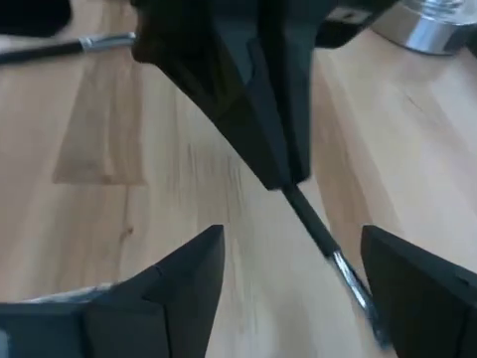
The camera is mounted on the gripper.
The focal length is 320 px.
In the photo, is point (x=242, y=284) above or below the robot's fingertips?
Below

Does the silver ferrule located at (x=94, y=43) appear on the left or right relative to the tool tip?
Left

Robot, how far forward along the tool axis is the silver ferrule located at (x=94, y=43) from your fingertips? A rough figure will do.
~12 cm

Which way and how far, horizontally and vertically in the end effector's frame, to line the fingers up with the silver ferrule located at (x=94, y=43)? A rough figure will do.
Left 12 cm and up 7 cm

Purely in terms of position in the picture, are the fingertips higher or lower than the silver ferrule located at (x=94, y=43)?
Lower

